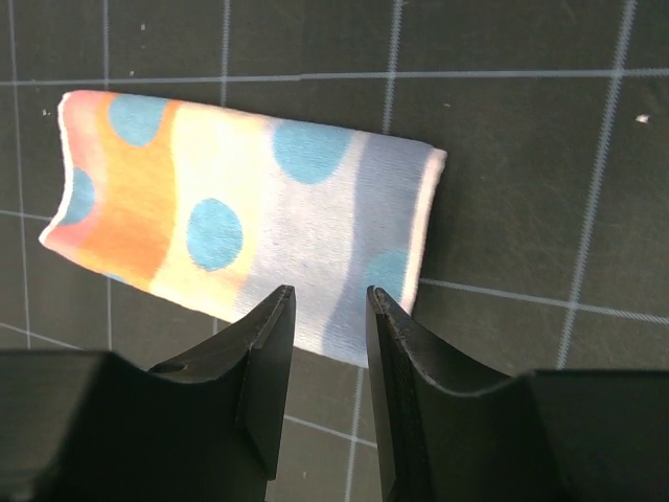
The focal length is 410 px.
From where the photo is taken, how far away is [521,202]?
0.203m

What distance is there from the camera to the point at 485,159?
20.6cm

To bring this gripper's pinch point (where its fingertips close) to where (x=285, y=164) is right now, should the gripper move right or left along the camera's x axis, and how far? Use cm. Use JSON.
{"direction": "left", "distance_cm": 2.5}

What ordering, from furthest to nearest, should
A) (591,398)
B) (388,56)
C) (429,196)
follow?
(388,56) → (429,196) → (591,398)

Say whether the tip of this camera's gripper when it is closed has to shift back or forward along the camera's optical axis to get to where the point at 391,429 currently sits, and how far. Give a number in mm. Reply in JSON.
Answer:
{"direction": "back", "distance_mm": 60}

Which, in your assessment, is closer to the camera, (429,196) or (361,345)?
(429,196)

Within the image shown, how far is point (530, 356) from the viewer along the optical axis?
0.211 metres

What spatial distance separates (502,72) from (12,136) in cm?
38.4

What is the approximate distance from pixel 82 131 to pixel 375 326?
0.258 meters

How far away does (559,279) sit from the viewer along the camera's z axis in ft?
0.659

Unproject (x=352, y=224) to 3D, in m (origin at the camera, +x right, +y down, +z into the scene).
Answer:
(0.009, -0.014, 0.217)

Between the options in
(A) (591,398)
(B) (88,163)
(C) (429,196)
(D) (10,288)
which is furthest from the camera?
(D) (10,288)

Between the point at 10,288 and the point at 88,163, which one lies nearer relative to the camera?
the point at 88,163

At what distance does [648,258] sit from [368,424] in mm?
174

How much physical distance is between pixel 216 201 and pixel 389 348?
0.608ft

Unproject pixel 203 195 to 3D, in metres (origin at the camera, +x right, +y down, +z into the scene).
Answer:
(-0.083, -0.035, 0.255)

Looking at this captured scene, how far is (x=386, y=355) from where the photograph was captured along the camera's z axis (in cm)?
10.0

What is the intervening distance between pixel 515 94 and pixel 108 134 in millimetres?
246

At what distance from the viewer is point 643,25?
175 mm

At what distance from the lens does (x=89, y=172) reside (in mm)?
283

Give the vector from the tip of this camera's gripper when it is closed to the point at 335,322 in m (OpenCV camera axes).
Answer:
(0.002, 0.022, 0.078)

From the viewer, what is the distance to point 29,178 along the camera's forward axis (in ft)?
1.120

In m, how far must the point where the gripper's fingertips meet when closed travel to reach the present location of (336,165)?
0.087

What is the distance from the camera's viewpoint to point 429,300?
0.745ft

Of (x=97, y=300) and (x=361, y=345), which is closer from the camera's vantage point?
(x=361, y=345)

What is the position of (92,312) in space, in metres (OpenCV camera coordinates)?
(-0.200, 0.051, 0.334)

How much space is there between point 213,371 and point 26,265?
385 millimetres
